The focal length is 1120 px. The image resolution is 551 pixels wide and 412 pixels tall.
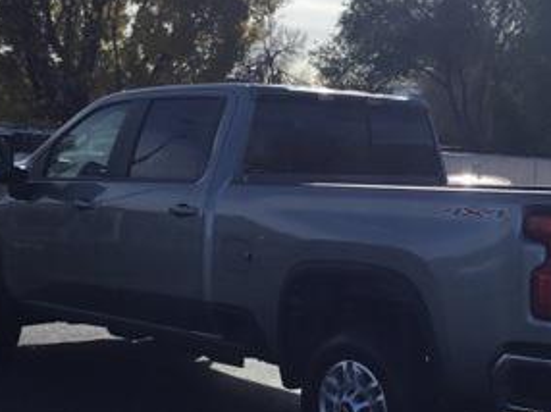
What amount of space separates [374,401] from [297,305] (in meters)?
0.73

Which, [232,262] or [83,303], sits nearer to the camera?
[232,262]

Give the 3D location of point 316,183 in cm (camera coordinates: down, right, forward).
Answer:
(-12, 23, 623)

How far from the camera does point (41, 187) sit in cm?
786

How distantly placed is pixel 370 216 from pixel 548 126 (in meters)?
40.8

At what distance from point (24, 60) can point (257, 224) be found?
2093cm

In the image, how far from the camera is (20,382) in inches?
319

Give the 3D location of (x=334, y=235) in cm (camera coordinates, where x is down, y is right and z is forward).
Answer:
(15, 30, 562)

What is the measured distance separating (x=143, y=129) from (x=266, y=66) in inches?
1383

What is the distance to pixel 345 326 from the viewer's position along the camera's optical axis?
5778 millimetres

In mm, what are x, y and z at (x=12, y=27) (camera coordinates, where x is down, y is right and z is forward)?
(-3962, -5817, 25478)

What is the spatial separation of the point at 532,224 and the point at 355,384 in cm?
136

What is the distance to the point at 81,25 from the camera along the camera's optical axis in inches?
1047

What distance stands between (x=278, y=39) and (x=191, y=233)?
5469cm

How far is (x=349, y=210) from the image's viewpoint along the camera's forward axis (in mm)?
5594

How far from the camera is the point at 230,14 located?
27.0 meters

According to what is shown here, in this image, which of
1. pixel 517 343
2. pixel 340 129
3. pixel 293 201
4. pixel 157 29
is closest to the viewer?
pixel 517 343

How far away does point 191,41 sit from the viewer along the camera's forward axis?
27013mm

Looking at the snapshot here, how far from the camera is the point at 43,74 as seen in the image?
26.1 m

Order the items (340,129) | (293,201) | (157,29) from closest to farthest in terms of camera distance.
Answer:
(293,201), (340,129), (157,29)

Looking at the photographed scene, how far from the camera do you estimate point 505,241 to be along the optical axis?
481 centimetres

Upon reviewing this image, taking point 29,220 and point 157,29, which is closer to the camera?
point 29,220

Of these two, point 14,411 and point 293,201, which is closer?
point 293,201
